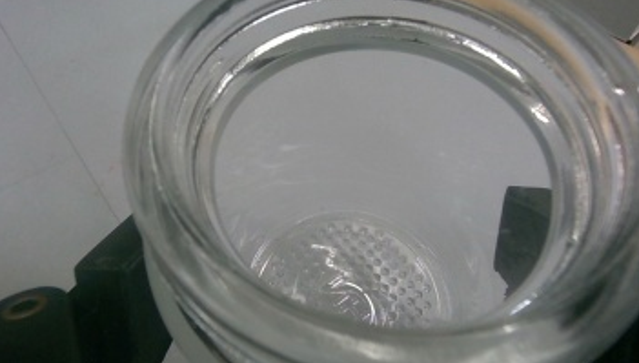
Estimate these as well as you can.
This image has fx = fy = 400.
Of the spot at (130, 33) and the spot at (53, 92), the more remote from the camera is the spot at (130, 33).
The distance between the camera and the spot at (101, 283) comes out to 0.063m.
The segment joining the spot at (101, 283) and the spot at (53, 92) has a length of 0.236m.
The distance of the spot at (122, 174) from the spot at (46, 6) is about 0.194m.
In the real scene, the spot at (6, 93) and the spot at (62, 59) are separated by 0.042m, point to point.
